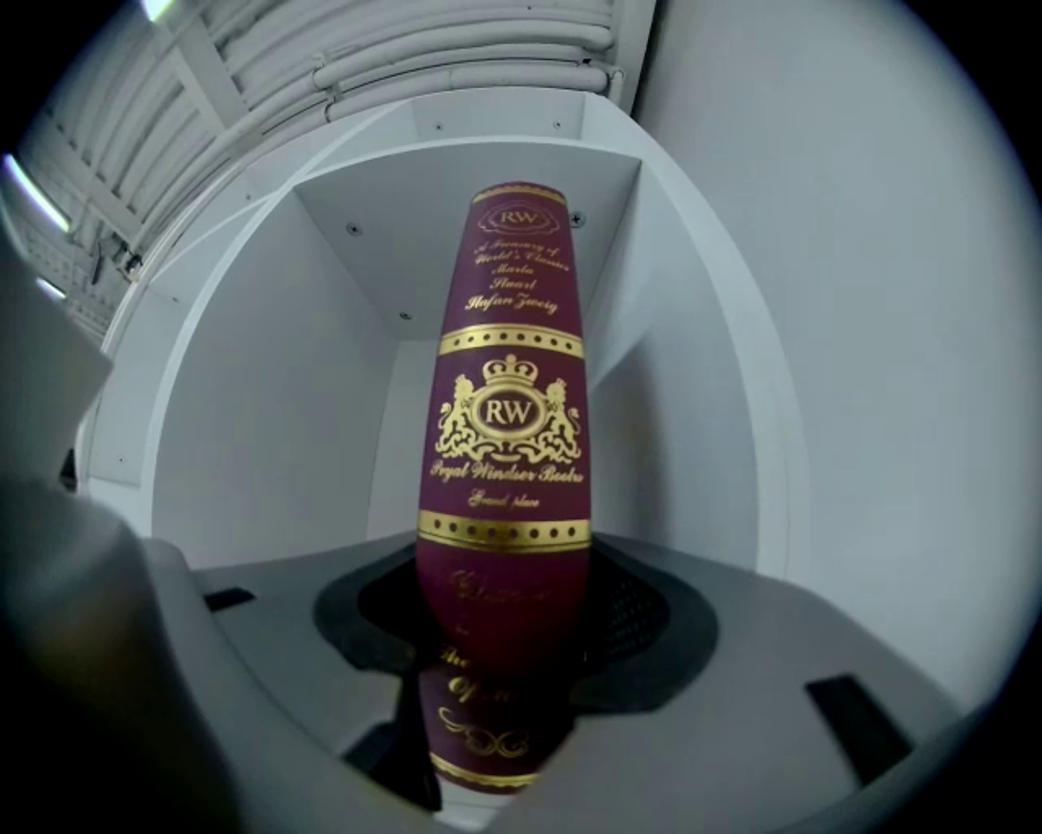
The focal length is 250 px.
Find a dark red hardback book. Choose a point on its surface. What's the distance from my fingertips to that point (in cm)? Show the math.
Where the fingertips would meet: at (507, 529), depth ~ 10.7 cm
Dark red hardback book: at (505, 494), depth ~ 5.9 cm
Forward = object depth - fingertip depth = 5.9 - 10.7 = -4.8 cm
Right of the fingertips ~ 0.3 cm
Down from the fingertips ~ -3.3 cm
Straight-line distance = sqrt(forward**2 + right**2 + down**2) = sqrt((-4.8)**2 + 0.3**2 + (-3.3)**2) = 5.8 cm
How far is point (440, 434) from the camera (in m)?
0.066
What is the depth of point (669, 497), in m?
0.097
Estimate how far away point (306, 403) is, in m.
0.174
